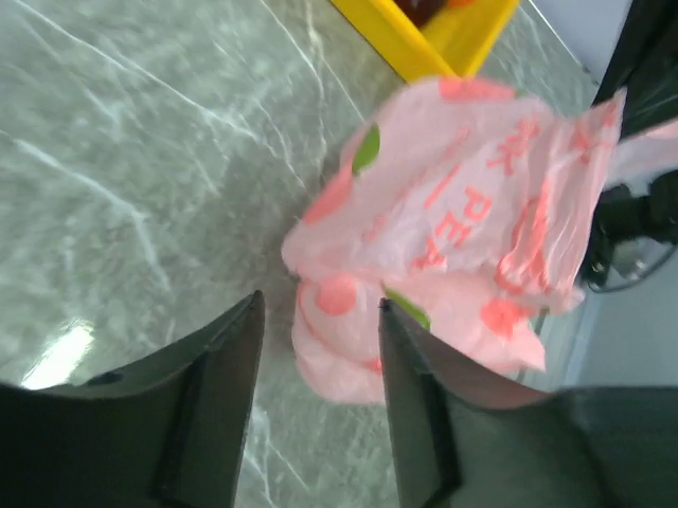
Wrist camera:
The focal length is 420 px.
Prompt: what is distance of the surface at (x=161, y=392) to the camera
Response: ~2.7 inches

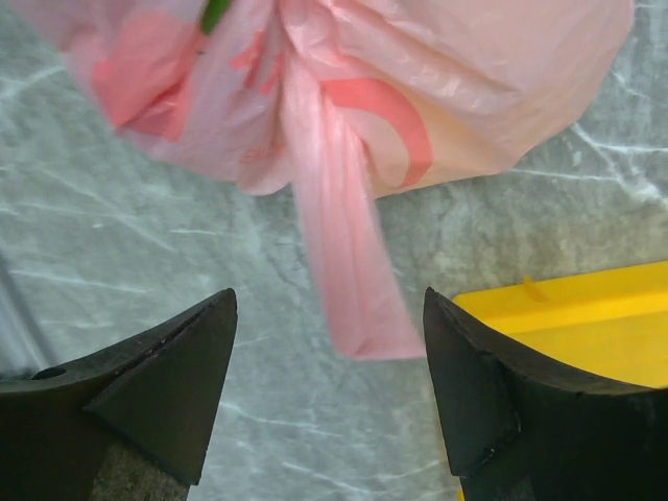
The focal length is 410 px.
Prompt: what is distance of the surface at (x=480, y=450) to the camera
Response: ~3.4 inches

